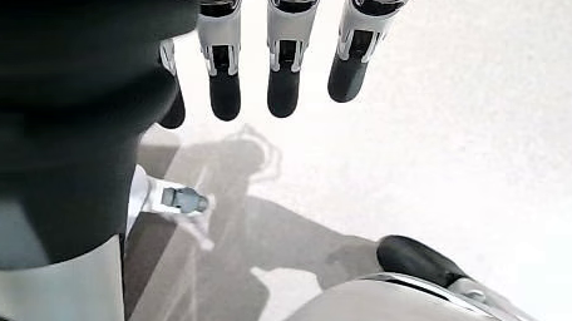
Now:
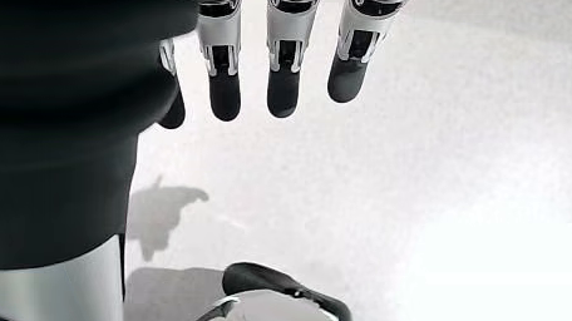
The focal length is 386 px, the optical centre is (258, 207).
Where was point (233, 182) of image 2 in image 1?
[397, 153]
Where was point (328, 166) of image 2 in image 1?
[514, 150]
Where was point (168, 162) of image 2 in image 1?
[329, 124]
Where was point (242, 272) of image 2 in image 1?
[396, 249]
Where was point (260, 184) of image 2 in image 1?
[427, 160]
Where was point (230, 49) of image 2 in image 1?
on the gripper
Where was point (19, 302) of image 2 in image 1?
on the gripper
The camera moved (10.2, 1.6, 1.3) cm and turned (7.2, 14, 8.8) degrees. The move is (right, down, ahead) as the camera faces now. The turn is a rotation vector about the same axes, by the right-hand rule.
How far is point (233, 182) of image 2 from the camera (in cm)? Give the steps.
Same point in image 1: (397, 153)
Lens distortion: small
Without the rotation = (397, 153) rotated by (-7.2, -14, -8.8) degrees = (291, 191)
Disparity in x = 291 - 233 = 58 px
Pixels from centre = 291 - 258 = 33 px
Depth = (focal length * move right - pixels from centre * move ahead) / disparity = (386 * 10.2 - 33 * 1.3) / 58 = (3937.2 - 42.9) / 58 = 3894.3 / 58 = 67.1 cm
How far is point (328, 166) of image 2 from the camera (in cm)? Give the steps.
Same point in image 1: (514, 150)
Lens distortion: small
Without the rotation = (514, 150) rotated by (-7.2, -14, -8.8) degrees = (386, 176)
Disparity in x = 386 - 328 = 58 px
Pixels from centre = 386 - 258 = 128 px
Depth = (focal length * move right - pixels from centre * move ahead) / disparity = (386 * 10.2 - 128 * 1.3) / 58 = (3937.2 - 166.4) / 58 = 3770.8 / 58 = 65.0 cm
